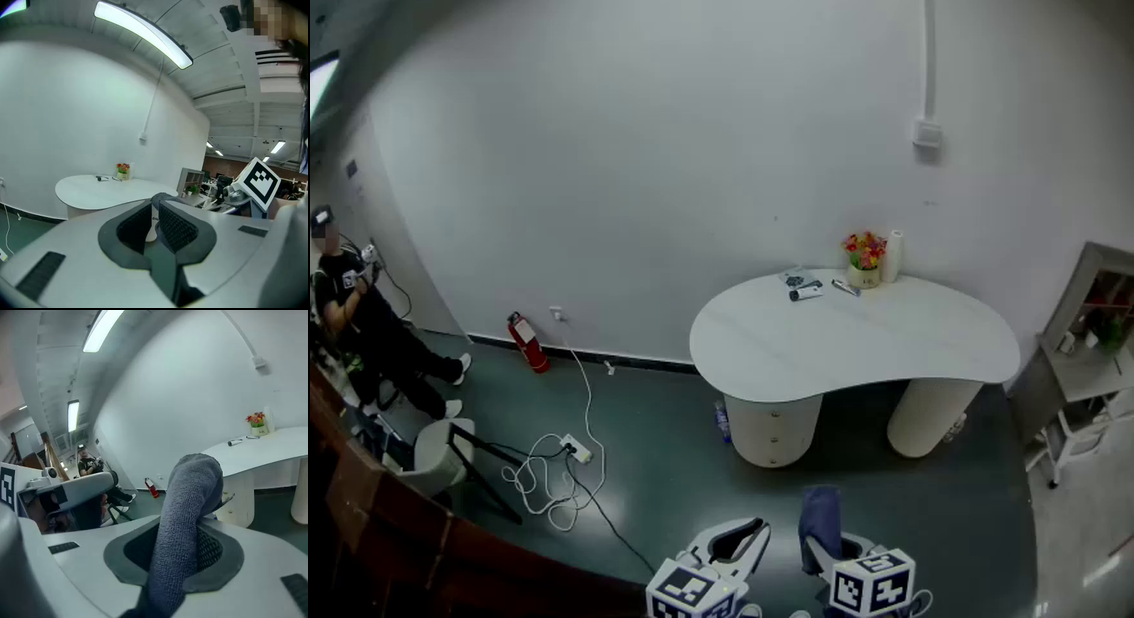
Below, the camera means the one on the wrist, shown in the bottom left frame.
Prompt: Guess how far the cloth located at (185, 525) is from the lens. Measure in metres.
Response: The cloth located at (185, 525) sits about 0.072 metres away.

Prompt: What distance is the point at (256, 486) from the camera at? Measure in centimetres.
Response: Approximately 80.0 centimetres.

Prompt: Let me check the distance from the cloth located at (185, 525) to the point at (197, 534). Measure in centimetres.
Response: ~1.5 centimetres

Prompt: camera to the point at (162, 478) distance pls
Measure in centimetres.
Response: 187.5 centimetres.

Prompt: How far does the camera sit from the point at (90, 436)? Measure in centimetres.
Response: 345.2 centimetres or so.

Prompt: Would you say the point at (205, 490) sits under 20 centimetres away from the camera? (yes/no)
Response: yes

